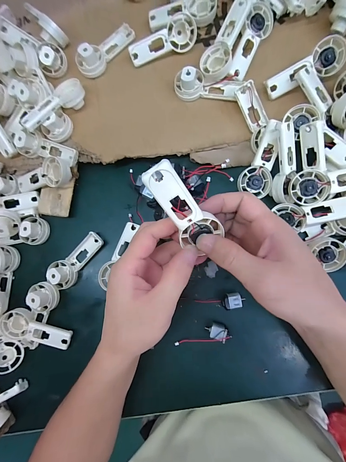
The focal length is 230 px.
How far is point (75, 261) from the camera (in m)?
0.303
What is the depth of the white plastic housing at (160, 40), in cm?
31.3
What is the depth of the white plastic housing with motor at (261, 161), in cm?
27.4
